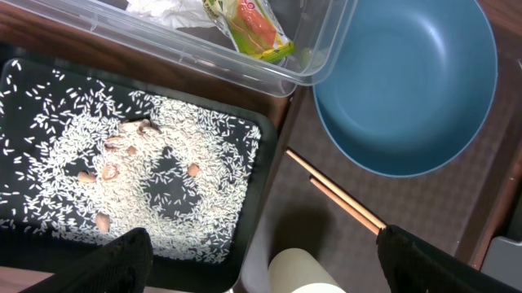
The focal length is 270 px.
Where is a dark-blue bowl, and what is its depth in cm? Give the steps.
Position in the image: (404, 94)
Endpoints: (314, 88), (494, 88)
Size in the image = 494 − 314 = 180 px
Actual size ≈ 18.8 cm
Depth = focal length × actual size ÷ size in the image = 270 × 18.8 ÷ 180 = 28.2 cm
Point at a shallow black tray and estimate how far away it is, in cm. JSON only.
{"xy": [35, 252], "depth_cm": 25.5}
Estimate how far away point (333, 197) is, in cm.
31.3
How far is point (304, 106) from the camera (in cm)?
29.4
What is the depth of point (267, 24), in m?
0.26
